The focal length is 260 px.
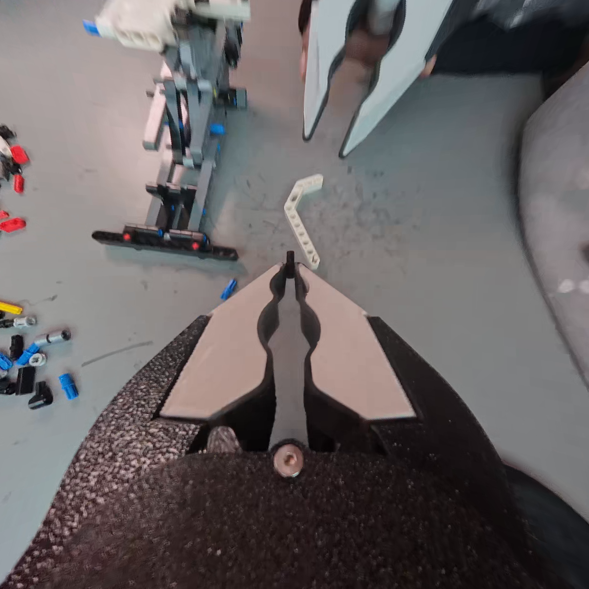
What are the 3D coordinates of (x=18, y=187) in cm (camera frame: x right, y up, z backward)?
(-21.7, 8.4, -20.2)

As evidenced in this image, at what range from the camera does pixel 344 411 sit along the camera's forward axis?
6.6cm

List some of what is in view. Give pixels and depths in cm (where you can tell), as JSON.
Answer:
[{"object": "grey table", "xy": [419, 319], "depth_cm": 18.1}, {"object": "half-built lego model", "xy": [182, 153], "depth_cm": 19.8}, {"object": "lone blue pin", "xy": [228, 289]}, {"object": "white bent beam", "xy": [297, 224], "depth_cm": 19.9}, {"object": "small black pin", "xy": [290, 260], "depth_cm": 14.8}]

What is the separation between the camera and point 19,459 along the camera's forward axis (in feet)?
0.484

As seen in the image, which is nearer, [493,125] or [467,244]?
[467,244]

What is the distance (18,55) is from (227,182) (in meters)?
0.265

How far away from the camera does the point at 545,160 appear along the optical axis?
0.192 meters

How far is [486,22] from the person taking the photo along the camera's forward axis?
0.807 feet

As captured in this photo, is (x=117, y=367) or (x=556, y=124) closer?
(x=117, y=367)

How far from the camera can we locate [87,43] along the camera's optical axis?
0.863ft

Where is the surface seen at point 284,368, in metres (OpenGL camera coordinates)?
(-0.007, -0.048, -0.169)

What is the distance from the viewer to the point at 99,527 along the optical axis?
43 mm

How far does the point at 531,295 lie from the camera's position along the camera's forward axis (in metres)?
0.188

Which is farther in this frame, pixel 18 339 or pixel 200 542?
pixel 18 339

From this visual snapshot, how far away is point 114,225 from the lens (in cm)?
19.9

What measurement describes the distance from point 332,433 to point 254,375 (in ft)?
0.091

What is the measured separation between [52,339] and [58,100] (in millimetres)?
229

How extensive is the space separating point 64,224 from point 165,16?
0.512ft
